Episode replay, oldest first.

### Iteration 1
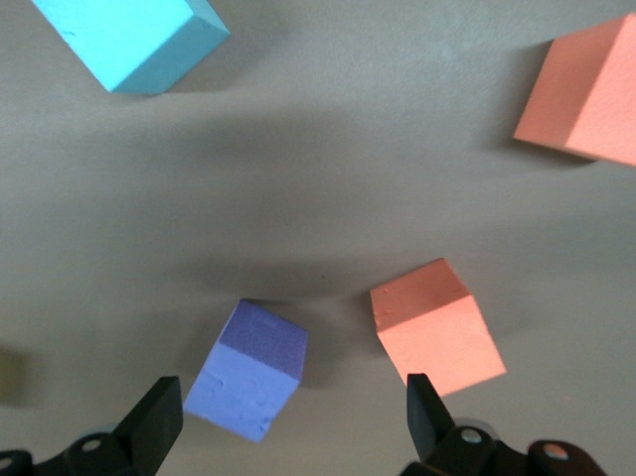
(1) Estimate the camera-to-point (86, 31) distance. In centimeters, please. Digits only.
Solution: 18.1
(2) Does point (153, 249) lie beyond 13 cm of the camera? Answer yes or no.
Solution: Yes
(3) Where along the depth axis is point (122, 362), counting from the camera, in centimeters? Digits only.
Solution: 32.1

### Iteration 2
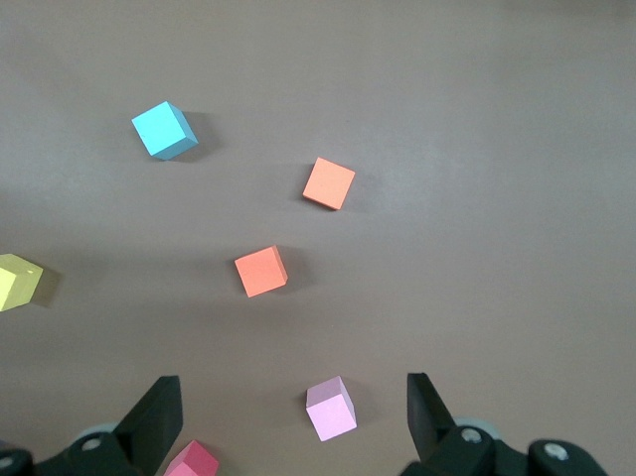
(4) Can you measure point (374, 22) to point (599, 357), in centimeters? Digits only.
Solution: 67.1
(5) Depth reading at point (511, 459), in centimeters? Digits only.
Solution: 10.1
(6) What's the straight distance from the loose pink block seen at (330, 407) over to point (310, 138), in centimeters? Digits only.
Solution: 42.2

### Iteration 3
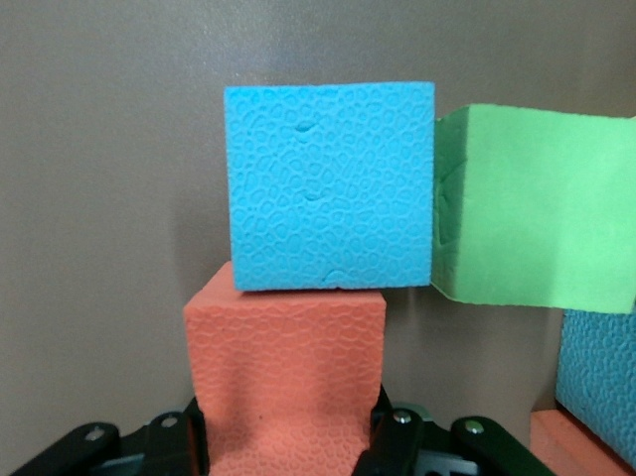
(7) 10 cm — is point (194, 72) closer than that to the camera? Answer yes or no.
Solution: No
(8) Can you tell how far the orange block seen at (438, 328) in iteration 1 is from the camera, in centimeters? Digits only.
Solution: 22.5
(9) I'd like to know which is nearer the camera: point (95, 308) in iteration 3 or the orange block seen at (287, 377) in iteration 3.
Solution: orange block seen at (287, 377) in iteration 3
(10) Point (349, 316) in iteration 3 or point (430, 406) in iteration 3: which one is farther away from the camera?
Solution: point (430, 406) in iteration 3
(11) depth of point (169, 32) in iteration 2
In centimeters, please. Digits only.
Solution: 60.2
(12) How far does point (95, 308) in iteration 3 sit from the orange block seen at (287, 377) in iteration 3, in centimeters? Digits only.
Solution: 11.5
